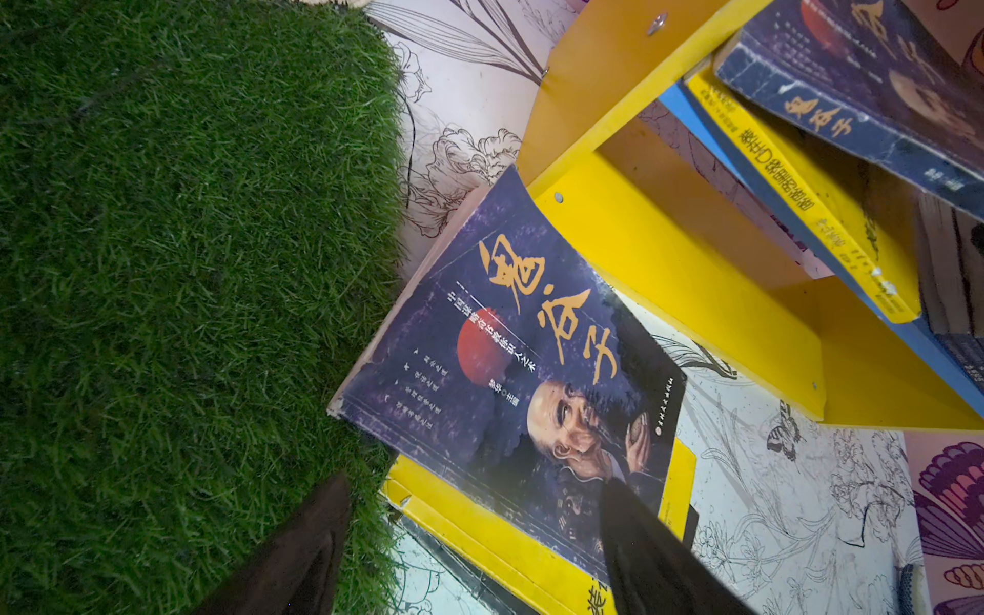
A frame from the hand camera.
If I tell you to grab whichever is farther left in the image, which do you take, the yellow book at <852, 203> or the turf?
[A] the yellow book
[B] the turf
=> B
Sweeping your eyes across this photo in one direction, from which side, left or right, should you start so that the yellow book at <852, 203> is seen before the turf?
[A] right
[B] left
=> A
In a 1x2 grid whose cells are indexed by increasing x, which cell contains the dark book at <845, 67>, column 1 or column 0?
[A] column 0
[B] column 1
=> B
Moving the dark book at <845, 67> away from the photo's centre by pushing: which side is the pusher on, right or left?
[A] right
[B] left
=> B
